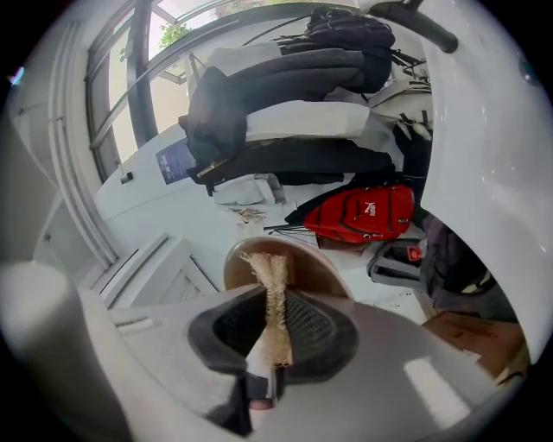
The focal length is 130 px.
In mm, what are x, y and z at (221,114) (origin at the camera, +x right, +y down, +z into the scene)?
(-188, -356, 342)

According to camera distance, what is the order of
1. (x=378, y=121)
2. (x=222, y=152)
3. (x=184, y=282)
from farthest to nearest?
(x=184, y=282)
(x=378, y=121)
(x=222, y=152)

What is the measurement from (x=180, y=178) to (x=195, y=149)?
2.416 feet

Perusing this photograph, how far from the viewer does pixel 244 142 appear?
0.450 meters

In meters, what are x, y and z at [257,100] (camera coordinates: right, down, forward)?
(-0.075, -0.437, 0.369)

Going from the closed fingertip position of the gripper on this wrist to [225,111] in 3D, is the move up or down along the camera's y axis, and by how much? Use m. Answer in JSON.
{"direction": "up", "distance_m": 0.418}

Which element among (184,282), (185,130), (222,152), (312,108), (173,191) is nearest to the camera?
(312,108)

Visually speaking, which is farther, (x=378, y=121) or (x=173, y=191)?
(x=173, y=191)

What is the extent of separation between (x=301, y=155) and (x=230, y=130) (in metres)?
0.277

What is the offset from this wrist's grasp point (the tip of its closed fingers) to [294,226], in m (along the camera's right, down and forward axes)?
(0.117, -0.013, 0.761)

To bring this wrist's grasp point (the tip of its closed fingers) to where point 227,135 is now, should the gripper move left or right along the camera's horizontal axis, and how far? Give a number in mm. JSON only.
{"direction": "left", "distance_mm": 169}

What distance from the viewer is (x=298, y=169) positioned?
0.513 meters

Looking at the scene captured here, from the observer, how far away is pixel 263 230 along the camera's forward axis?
83.9 cm

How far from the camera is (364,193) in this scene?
579 millimetres

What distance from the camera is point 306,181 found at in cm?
81.2

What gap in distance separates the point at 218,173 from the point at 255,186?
0.750 ft

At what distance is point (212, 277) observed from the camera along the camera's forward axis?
1.715 m

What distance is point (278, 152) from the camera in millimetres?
467

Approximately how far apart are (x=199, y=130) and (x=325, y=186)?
795mm

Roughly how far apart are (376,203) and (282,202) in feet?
1.519

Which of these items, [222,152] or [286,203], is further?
[286,203]

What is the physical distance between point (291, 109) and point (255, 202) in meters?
0.450

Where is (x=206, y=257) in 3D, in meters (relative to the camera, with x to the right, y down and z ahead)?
(-0.889, 0.465, 1.480)

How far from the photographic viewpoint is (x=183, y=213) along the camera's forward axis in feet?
3.781

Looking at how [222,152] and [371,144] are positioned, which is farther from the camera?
[371,144]

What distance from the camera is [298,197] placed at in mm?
978

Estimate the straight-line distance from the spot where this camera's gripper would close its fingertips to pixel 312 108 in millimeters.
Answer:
498
